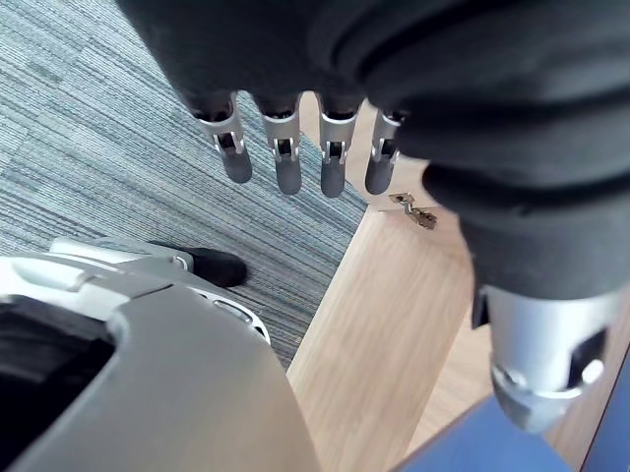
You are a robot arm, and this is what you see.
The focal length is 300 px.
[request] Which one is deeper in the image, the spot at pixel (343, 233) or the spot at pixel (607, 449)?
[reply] spot at pixel (343, 233)
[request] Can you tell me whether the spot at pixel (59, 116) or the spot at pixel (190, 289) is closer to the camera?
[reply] spot at pixel (190, 289)
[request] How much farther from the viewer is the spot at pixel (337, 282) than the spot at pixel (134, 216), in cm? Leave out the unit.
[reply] 14.2
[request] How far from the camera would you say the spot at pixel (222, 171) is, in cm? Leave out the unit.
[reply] 57.6
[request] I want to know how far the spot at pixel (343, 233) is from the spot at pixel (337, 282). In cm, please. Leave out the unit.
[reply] 11.5
